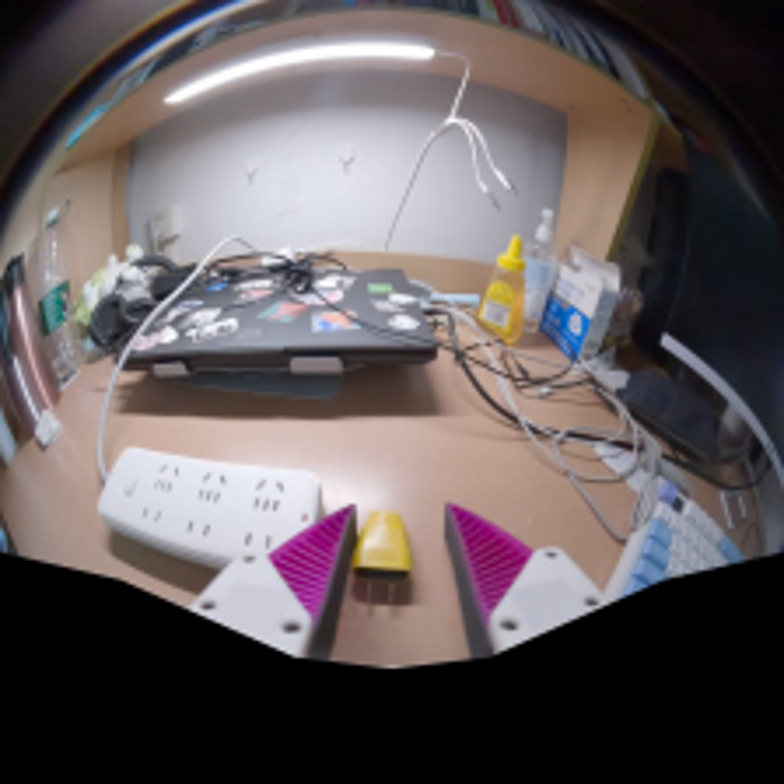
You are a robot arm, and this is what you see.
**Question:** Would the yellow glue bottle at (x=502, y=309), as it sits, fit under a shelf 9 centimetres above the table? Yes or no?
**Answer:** No

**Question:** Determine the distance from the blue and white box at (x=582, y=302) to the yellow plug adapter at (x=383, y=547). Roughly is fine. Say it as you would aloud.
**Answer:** Forty-one centimetres

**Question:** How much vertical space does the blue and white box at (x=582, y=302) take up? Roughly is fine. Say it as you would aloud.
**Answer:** Fourteen centimetres

